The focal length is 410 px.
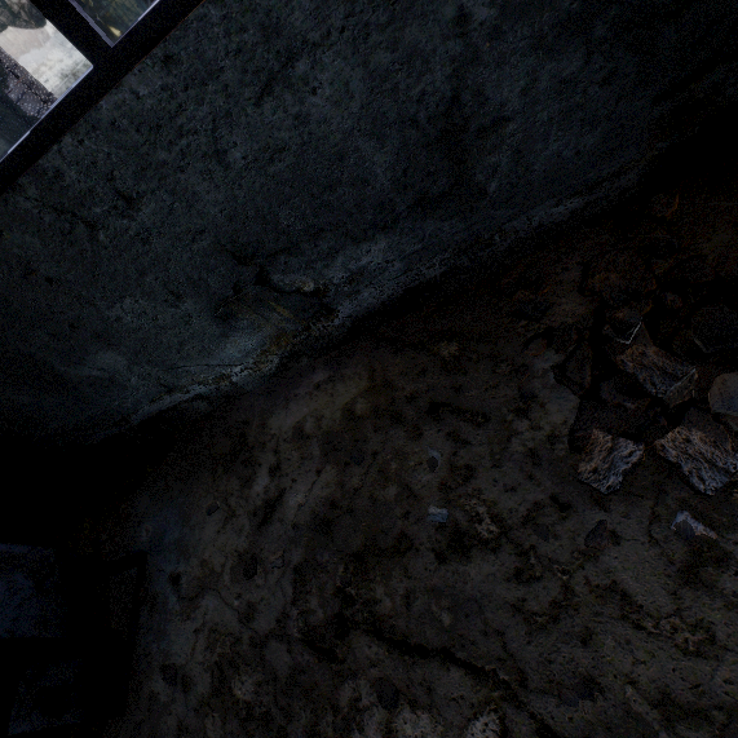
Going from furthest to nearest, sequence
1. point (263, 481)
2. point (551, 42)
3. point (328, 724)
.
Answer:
point (263, 481) > point (328, 724) > point (551, 42)

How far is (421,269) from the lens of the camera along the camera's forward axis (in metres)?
3.57

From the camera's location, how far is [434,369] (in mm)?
3560

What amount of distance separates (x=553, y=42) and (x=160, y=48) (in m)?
2.11

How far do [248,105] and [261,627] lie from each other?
3.66 metres

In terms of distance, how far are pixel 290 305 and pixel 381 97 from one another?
176cm

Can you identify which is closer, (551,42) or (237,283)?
(551,42)

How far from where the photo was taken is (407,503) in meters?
3.11

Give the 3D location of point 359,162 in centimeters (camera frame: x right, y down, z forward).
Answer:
(-6, -135, 276)

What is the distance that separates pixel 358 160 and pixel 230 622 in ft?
12.1

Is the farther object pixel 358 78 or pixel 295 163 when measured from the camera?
pixel 295 163

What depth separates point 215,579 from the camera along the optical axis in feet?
12.0

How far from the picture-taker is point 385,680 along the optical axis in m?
2.60

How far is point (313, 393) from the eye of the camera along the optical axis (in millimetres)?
4132

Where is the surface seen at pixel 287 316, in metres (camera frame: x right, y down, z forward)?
(-0.75, -0.48, 3.77)

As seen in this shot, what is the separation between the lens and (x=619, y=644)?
7.12 feet

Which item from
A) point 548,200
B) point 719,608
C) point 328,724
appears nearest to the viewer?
point 719,608

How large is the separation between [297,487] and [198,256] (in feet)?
6.89

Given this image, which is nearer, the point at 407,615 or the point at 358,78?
the point at 358,78

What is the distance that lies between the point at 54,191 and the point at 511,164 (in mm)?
2987

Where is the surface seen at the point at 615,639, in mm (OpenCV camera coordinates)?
(1320, 1449, 2187)

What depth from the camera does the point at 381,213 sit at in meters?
3.09

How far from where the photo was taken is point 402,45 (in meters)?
2.29
